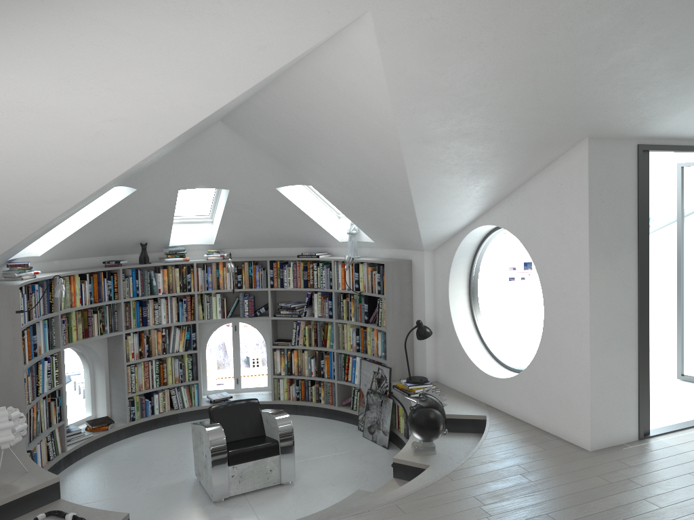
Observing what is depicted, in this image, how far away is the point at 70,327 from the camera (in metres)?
6.54

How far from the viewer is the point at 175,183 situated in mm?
6555

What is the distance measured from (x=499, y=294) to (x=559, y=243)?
19.2 metres

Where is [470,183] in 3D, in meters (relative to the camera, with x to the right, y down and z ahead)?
(1.04, -0.49, 5.05)

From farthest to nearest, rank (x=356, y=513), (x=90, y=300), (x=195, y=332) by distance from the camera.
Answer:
1. (x=195, y=332)
2. (x=90, y=300)
3. (x=356, y=513)

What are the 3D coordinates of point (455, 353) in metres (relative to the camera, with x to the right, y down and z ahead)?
(1.15, 1.19, 6.41)

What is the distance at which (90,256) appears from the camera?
23.3 ft

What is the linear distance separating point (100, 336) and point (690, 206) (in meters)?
36.0

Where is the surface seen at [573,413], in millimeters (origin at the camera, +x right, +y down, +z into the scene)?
(1832, 1386, 4855)

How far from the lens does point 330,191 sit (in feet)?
20.6

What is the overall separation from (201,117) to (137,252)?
15.3 ft

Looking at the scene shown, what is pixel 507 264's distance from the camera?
33.0 metres

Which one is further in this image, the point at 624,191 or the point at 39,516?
the point at 624,191

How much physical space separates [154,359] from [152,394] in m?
0.43

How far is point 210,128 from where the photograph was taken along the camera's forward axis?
595 cm

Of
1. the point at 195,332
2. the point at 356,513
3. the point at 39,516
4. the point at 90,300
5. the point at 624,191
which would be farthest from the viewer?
the point at 195,332

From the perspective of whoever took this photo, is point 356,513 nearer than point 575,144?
Yes

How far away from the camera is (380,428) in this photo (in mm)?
6756

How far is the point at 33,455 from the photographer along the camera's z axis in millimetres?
5698

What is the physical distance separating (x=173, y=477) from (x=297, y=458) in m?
1.27

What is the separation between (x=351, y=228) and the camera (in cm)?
737

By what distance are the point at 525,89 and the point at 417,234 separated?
101 inches
